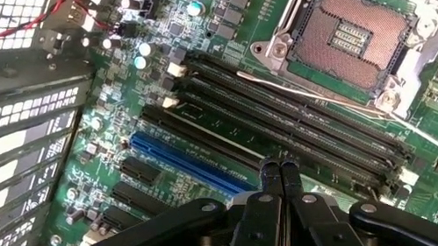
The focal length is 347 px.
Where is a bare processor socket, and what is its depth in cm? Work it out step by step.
Location: (347, 36)
Edges: (284, 6), (418, 73)
Apparent size = sqrt((418 - 284)^2 + (73 - 6)^2) = 150 px
True size: about 8.4 cm
Depth = focal length * true size / apparent size = 347 * 8.4 / 150 = 19.4 cm
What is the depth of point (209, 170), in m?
0.222
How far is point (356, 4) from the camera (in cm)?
19.8
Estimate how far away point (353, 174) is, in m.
0.211
